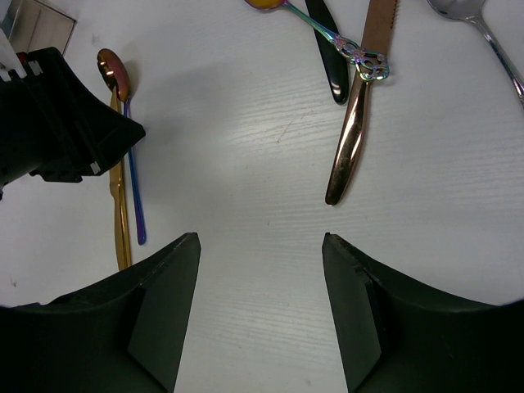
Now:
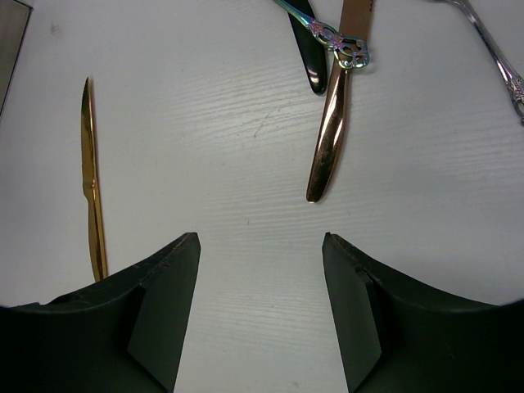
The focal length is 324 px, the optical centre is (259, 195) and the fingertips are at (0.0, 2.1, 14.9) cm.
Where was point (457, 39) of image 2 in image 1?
[473, 55]
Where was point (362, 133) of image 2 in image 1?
[380, 141]
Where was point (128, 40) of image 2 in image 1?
[163, 52]
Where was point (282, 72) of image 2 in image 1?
[306, 83]
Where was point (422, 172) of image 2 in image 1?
[437, 179]
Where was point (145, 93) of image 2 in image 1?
[176, 100]
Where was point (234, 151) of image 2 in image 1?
[258, 155]
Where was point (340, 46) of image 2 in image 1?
[361, 59]
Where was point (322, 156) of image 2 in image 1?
[341, 162]
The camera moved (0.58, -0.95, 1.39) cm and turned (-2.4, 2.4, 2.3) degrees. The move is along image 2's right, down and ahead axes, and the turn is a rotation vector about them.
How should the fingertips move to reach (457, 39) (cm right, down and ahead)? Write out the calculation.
Same point in image 1: (473, 55)
Lens distortion: small
With the camera's turn undone = (473, 55) rotated by (2.4, -2.4, -2.3) degrees = (452, 34)
Parallax in x = 452 - 457 = -5 px, too small to triangulate
Estimated depth ≈ 19.0 cm
Right of the camera ≈ 11.8 cm
Down from the camera ≈ -9.3 cm
Offset = (right, down, depth) - fingertips = (11.8, -9.3, 19.0) - (0.0, 2.1, 14.9) = (11.8, -11.4, 4.1) cm
Would closing now pinch that exact spot? no
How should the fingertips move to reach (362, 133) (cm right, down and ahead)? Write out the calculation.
Same point in image 1: (380, 141)
Lens distortion: small
With the camera's turn undone = (380, 141) rotated by (2.4, -2.4, -2.3) degrees = (363, 123)
Parallax in y = 123 - 133 = -10 px
Pixels from centre = 123 - 195 = -72 px
Depth = (focal length × move down - pixels from centre × move ahead) / parallax = (324 × (-0.95) - (-72) × 1.39) / (-10) = (-307.8 - (-100.08)) / (-10) = -207.72 / (-10) = 20.8 cm
Right of the camera = (x - centre x) × depth / focal length = (362 - 259) × 20.8 / 324 = 6.6 cm
Down from the camera = (y - centre y) × depth / focal length = (133 - 195) × 20.8 / 324 = -4.0 cm
Offset = (right, down, depth) - fingertips = (6.6, -4.0, 20.8) - (0.0, 2.1, 14.9) = (6.6, -6.1, 5.9) cm
Would closing now pinch that exact spot? no
